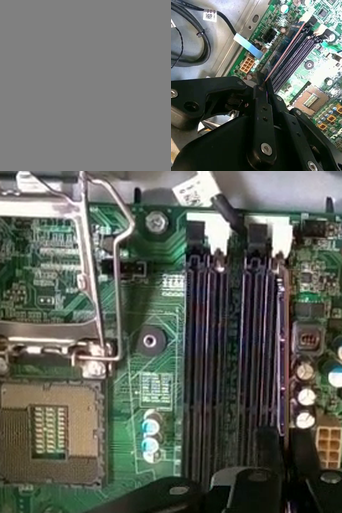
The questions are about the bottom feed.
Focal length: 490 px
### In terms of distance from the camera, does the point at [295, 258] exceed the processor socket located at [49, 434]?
nope

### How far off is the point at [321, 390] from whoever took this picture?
18 cm

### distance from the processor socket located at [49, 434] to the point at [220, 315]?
8 cm

